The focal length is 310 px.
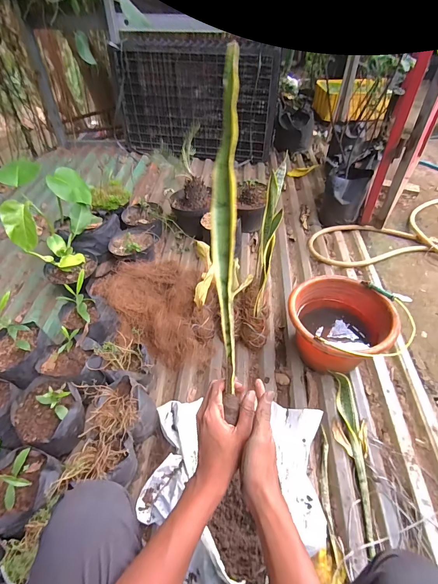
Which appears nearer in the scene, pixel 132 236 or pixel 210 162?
pixel 132 236

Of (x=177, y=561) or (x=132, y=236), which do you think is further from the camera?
(x=132, y=236)

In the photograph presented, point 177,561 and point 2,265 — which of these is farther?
point 2,265

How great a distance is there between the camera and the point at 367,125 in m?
1.51

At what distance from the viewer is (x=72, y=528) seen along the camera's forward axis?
0.37m

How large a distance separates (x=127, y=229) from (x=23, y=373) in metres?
0.67

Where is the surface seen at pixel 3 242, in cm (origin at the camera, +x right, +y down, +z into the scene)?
(-91.3, -20.9, 131.7)

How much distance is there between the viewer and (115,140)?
185.4cm

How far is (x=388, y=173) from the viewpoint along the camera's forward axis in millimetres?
1190

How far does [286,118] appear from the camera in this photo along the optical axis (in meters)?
1.85

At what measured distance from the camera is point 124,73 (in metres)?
1.64

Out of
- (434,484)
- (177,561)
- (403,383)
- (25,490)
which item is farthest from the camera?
(403,383)

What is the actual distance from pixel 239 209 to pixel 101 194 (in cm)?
55.8

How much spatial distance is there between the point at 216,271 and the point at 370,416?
67.8 cm

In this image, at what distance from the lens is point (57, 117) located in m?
2.02

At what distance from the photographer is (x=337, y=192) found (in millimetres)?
1273

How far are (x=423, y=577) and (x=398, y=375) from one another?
66.8 cm

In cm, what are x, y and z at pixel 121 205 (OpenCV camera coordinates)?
(-40.0, -35.8, 128.0)

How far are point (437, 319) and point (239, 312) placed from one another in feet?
2.20

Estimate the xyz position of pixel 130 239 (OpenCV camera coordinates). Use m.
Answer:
(-0.342, -0.201, 1.194)

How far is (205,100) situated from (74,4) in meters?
0.72

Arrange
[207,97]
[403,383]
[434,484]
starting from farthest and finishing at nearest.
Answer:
1. [207,97]
2. [403,383]
3. [434,484]

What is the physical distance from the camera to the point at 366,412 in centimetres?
82.8
